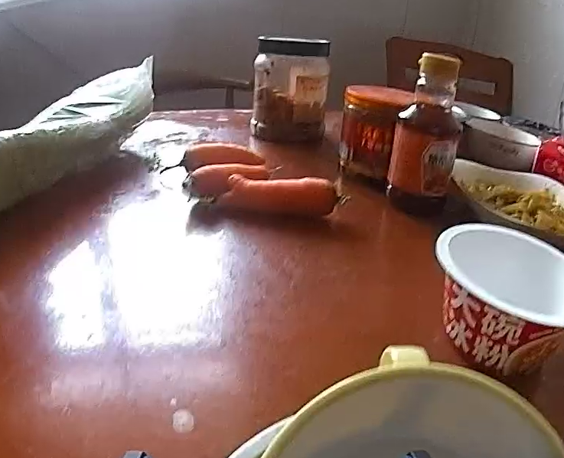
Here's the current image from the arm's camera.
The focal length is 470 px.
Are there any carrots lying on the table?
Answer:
Yes, there are carrots lying on the table.
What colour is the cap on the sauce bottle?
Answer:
Yellow
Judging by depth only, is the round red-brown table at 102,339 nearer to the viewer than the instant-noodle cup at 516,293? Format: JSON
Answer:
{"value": true}
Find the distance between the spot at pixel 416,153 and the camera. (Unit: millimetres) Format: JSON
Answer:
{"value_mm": 416}
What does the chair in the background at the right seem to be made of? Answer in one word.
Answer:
Wood
